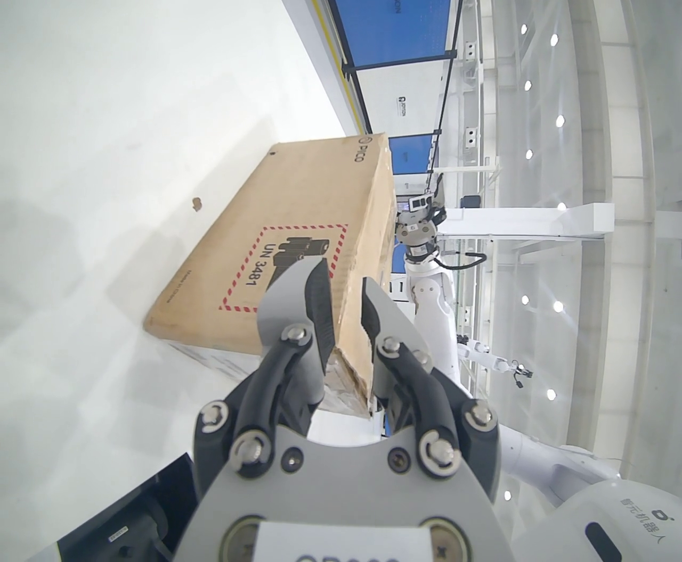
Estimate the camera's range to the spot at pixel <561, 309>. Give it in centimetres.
512.3
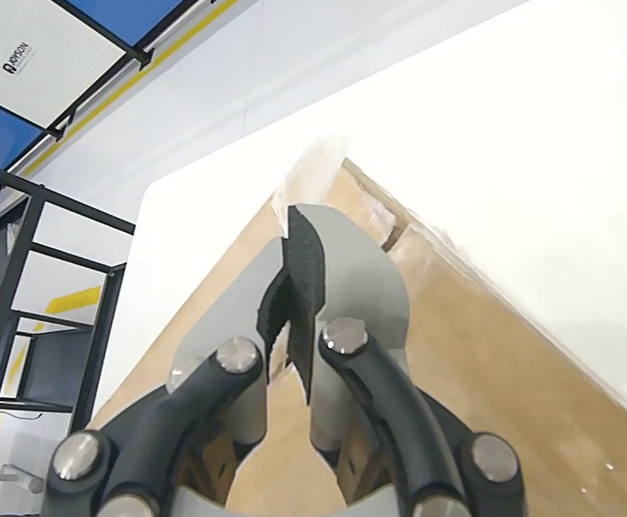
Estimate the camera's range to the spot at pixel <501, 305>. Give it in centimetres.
16.3
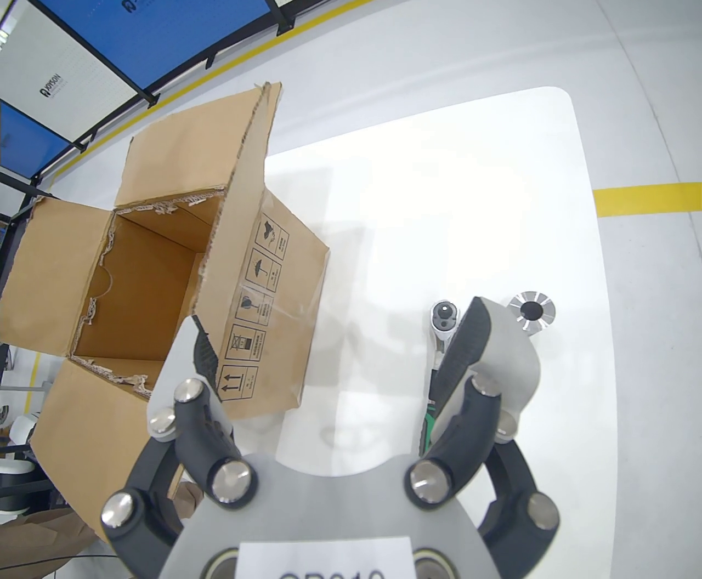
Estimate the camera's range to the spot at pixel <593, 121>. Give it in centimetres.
82.8
